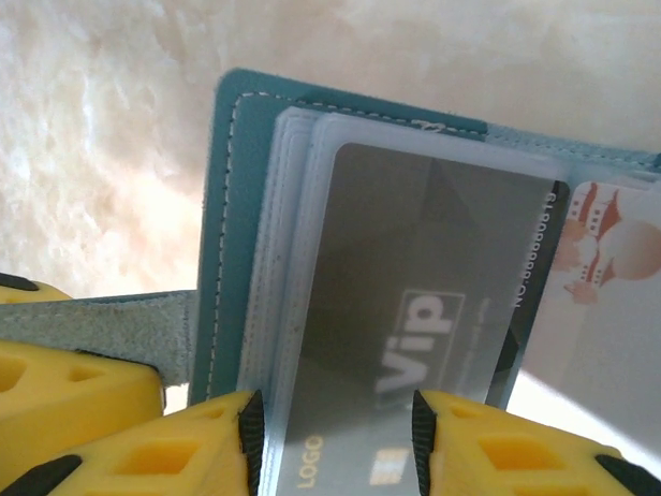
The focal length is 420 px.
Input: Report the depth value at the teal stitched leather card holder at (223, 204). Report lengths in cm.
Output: Its depth is about 7.7cm.
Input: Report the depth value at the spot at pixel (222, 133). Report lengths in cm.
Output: Its depth is about 7.3cm.
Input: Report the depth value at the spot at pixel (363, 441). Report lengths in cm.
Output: Its depth is about 9.9cm.
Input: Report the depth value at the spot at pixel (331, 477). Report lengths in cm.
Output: Its depth is about 9.9cm.
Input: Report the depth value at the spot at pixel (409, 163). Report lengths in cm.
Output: Its depth is about 8.0cm.
